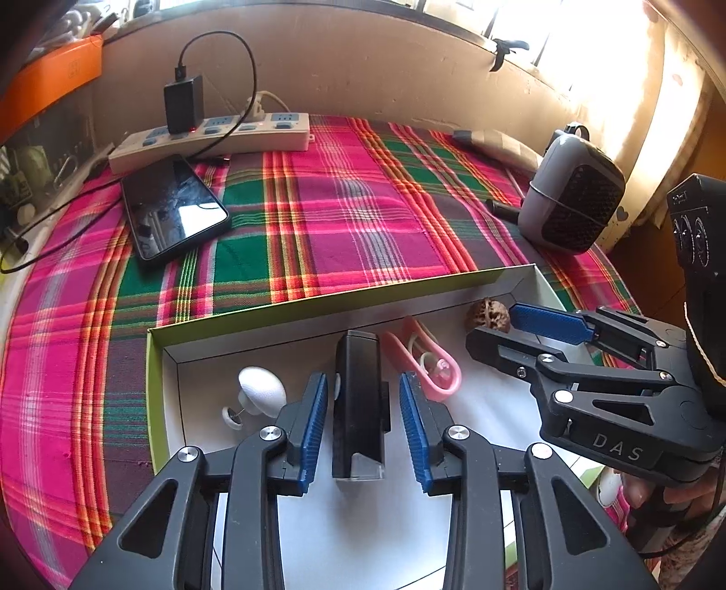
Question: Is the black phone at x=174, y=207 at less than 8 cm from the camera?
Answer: no

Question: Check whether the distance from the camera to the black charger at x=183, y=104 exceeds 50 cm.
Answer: no

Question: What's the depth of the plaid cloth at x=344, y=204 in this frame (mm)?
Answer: It's 222 mm away.

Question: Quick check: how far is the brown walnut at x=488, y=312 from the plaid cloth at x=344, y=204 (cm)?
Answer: I get 14.4 cm.

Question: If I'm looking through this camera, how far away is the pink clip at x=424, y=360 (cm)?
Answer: That's 13.9 cm.

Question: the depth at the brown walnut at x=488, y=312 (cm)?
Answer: The depth is 15.1 cm.

